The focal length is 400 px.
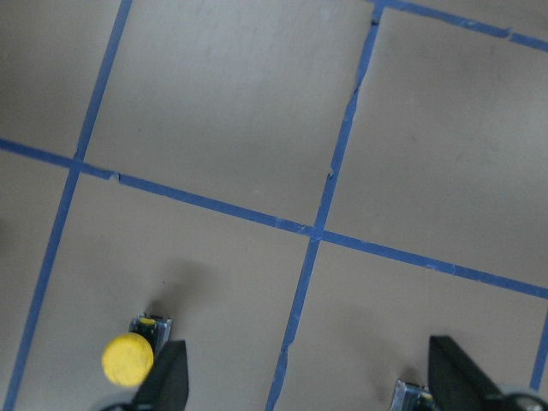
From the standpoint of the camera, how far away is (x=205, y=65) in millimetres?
389

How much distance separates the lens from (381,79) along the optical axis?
390mm

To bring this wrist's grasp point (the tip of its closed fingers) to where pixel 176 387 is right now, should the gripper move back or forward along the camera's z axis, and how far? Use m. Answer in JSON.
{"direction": "back", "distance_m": 0.029}

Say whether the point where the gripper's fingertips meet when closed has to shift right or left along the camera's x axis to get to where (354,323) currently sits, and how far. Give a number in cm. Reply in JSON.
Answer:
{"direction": "right", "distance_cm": 6.3}

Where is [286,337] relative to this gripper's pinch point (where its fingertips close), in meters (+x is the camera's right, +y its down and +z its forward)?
(-0.001, 0.067, 0.220)

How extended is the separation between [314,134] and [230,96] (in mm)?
90

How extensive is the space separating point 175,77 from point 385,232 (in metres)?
0.25

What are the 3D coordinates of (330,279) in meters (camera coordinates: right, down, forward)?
(0.053, 0.070, 0.382)

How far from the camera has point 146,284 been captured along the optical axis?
383mm

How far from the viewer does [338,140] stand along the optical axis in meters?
0.39

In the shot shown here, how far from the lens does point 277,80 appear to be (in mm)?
389

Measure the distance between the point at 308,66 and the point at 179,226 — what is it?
20.1 centimetres

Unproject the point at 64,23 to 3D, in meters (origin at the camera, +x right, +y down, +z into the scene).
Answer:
(-0.207, -0.181, 0.389)

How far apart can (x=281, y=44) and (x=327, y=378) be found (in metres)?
0.33

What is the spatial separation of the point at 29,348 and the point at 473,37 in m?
0.53

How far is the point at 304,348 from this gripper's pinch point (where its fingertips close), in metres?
0.23

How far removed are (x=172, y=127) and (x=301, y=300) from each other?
0.686 ft

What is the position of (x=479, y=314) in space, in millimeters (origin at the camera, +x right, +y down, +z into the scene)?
(196, 103, 381)

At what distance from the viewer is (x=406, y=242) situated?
1.258ft

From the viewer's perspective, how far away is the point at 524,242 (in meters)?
0.38

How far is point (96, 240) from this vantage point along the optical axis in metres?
0.38

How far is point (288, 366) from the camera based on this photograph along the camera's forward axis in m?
0.38
